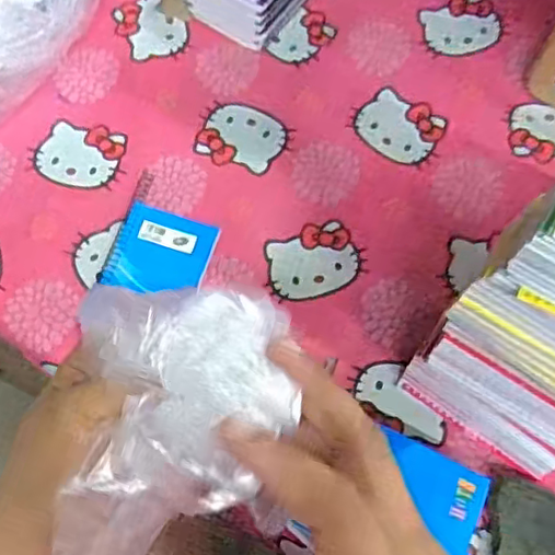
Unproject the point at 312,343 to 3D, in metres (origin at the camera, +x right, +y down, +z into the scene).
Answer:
(0.028, 0.058, 0.578)

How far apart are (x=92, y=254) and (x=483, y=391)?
340mm

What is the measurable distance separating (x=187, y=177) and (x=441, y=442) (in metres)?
0.326

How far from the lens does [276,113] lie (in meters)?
0.688

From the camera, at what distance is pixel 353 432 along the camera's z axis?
0.233 meters

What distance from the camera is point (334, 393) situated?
240 millimetres

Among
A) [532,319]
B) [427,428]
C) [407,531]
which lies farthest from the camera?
[427,428]

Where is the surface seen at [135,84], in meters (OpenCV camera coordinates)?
(-0.143, -0.184, 0.683)

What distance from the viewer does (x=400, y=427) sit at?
55.7 centimetres

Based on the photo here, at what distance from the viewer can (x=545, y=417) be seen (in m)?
0.489

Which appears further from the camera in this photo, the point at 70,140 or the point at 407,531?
the point at 70,140

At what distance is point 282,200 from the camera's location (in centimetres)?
64.5

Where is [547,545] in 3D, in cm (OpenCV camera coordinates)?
(20.1, 20.2, 50.8)

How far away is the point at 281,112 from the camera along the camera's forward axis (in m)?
0.689

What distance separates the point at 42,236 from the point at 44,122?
124mm

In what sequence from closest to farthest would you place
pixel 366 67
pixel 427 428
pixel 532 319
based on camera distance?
pixel 532 319, pixel 427 428, pixel 366 67

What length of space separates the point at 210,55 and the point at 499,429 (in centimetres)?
45.0

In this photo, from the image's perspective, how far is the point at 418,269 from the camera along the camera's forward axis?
629 millimetres

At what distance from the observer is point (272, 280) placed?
605mm

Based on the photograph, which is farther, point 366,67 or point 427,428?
point 366,67

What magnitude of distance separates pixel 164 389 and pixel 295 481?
65 millimetres

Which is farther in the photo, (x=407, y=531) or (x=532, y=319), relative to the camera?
(x=532, y=319)

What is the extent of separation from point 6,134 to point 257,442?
0.532 meters
